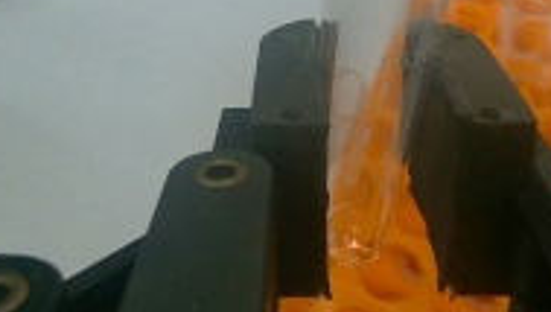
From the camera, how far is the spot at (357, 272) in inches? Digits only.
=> 7.2
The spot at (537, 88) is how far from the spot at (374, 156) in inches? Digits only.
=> 6.0
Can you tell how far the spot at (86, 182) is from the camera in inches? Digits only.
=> 11.2
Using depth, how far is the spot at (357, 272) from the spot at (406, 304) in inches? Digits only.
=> 0.7
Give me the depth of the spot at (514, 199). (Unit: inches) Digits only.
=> 3.1
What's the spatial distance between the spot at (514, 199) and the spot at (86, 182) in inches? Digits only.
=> 9.2
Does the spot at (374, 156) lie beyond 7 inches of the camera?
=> no
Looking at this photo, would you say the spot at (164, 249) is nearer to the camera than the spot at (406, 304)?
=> yes
